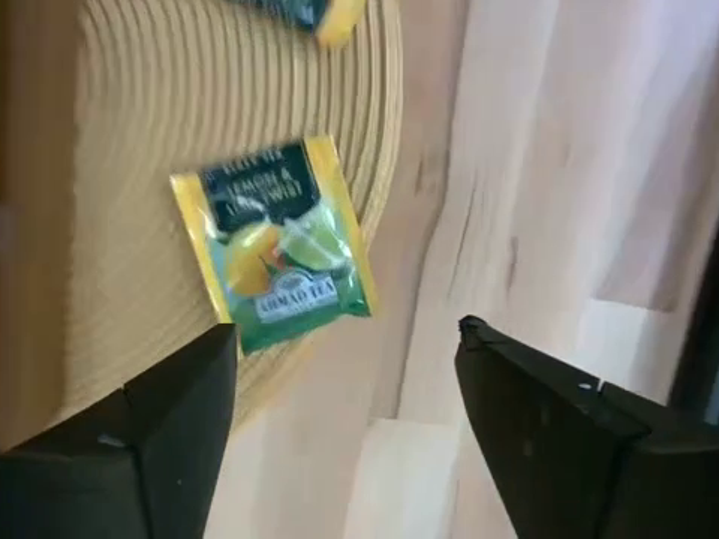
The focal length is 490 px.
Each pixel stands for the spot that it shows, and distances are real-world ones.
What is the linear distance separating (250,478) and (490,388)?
0.505 feet

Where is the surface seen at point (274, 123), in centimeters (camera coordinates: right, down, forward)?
(-3.4, -5.8, 19.0)

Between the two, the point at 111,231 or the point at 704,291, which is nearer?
the point at 111,231

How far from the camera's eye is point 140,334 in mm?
192

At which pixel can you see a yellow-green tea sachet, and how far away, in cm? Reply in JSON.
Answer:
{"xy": [273, 246], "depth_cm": 19.2}

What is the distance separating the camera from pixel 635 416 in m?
0.068

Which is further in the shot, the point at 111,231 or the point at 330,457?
the point at 330,457

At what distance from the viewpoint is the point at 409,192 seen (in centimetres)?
20.5

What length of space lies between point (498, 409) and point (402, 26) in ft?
0.524

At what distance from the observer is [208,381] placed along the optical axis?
0.267 feet

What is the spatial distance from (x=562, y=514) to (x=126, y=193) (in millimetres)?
175

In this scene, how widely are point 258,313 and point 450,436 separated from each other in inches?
4.12

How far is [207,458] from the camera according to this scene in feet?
0.270

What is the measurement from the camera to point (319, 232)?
0.637 ft

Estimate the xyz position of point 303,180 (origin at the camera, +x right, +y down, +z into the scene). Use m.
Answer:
(-0.023, -0.035, 0.193)

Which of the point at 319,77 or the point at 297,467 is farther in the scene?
the point at 297,467

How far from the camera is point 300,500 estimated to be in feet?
0.709

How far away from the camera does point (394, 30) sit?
193 millimetres
